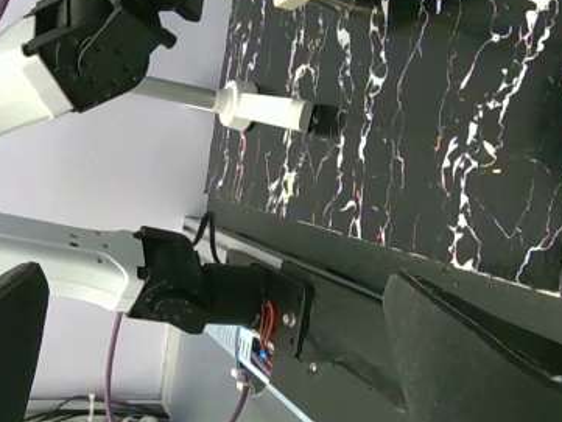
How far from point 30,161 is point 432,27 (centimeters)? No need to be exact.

The segment joining point 432,27 and point 30,161 has a length of 58 centimeters.

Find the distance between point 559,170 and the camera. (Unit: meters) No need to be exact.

The z-distance from the camera to point 559,170 is 0.35 meters.

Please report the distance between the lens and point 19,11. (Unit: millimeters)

Relative to the camera, point 19,11 sits at a depth of 773 millimeters.

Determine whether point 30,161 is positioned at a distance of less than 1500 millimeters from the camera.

Yep

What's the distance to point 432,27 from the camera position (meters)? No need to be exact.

Measured from the camera, point 432,27 is 0.46 meters away.

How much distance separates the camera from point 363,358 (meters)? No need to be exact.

Relative to the camera, point 363,358 sits at a depth of 0.48 meters.

